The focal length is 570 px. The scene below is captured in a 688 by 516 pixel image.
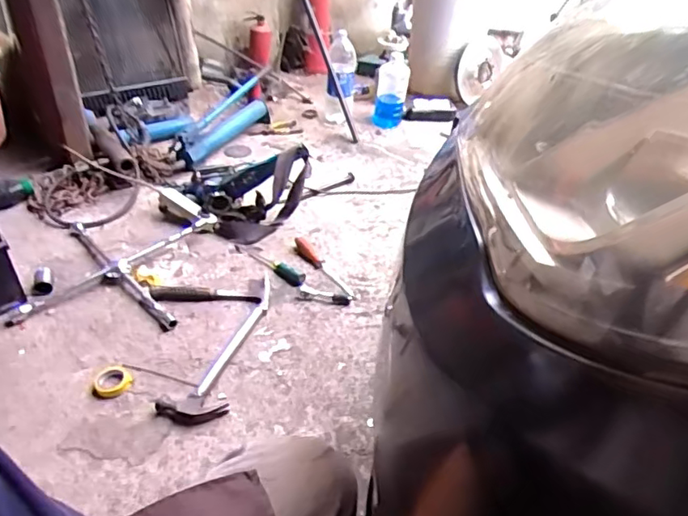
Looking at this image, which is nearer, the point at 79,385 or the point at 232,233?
the point at 79,385

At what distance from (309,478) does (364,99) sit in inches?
92.98

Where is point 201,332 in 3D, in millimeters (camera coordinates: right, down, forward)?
(-324, 170, 1286)

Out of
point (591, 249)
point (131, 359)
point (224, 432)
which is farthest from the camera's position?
point (131, 359)

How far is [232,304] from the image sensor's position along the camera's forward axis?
1369mm

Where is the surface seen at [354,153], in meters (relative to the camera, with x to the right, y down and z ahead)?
(0.041, -0.400, 2.174)

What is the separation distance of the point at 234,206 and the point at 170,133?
58.2 cm

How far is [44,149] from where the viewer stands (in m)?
1.735

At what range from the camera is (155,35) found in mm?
2288

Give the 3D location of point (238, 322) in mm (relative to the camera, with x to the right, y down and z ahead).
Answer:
(-247, 150, 1323)

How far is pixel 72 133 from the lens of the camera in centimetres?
169.1

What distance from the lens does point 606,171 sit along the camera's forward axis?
0.307m

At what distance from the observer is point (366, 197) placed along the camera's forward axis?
75.11 inches

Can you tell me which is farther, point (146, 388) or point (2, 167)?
point (2, 167)

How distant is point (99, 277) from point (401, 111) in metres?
1.588

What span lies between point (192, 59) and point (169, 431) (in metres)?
1.761

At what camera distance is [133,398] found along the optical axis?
1106 millimetres

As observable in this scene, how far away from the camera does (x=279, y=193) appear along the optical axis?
1.728 metres

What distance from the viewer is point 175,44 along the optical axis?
2293 mm

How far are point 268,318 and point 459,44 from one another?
76.10 inches

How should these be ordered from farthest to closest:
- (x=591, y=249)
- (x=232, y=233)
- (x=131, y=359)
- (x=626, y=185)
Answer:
(x=232, y=233) → (x=131, y=359) → (x=626, y=185) → (x=591, y=249)

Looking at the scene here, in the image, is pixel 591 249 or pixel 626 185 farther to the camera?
pixel 626 185

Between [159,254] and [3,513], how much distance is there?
127.3 cm
